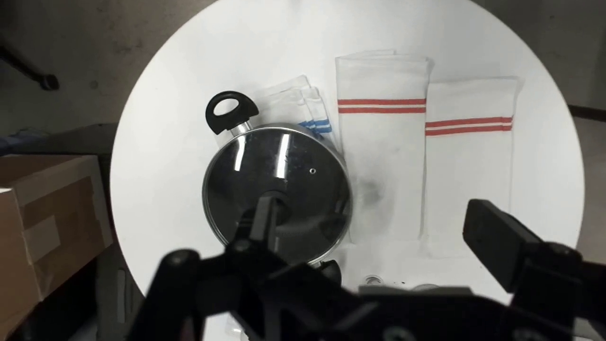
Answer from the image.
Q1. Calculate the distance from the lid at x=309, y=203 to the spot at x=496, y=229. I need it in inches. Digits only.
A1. 16.1

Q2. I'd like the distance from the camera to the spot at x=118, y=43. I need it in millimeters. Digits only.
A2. 1426

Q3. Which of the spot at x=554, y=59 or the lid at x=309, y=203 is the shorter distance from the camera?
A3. lid at x=309, y=203

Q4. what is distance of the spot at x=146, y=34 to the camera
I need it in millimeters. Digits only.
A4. 1400

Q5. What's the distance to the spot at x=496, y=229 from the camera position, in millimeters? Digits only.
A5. 137

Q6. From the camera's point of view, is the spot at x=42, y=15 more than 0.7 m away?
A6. yes

